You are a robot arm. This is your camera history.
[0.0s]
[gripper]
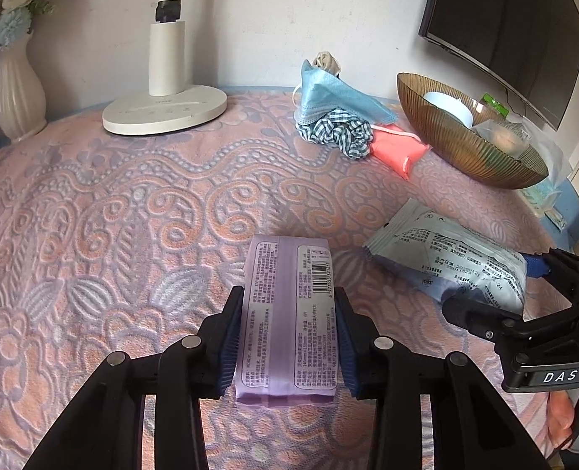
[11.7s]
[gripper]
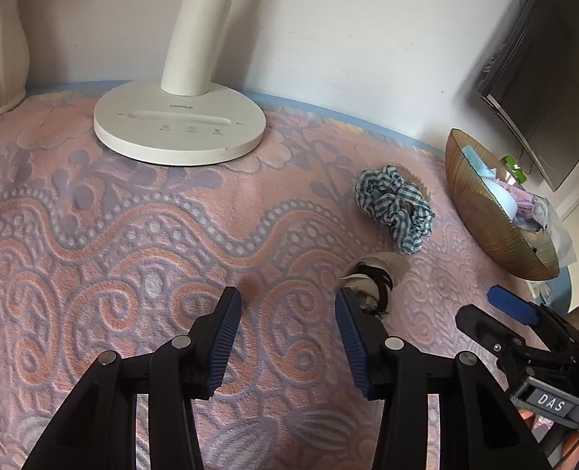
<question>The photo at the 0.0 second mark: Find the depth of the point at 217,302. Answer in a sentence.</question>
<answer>Looking through the camera, the point at 217,302 is about 12.8cm away.</answer>
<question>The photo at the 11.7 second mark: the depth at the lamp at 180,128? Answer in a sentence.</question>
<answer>The lamp at 180,128 sits 16.5cm from the camera.</answer>
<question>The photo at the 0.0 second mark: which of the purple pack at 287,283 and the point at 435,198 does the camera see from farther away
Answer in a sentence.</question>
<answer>Looking at the purple pack at 287,283 and the point at 435,198, the one further back is the point at 435,198.</answer>
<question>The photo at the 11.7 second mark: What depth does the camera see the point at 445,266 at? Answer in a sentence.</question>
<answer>The camera sees the point at 445,266 at a depth of 21.0cm.</answer>
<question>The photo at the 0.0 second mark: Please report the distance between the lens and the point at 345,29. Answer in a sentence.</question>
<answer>Relative to the camera, the point at 345,29 sits at a depth of 32.8cm.</answer>
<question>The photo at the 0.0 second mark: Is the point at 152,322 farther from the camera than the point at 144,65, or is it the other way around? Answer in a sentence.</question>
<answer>Of the two, the point at 152,322 and the point at 144,65, the farther is the point at 144,65.</answer>
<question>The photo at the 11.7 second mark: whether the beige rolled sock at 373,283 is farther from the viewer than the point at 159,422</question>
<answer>yes</answer>
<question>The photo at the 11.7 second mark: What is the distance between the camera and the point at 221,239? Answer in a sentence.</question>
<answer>Measured from the camera, the point at 221,239 is 14.4cm away.</answer>
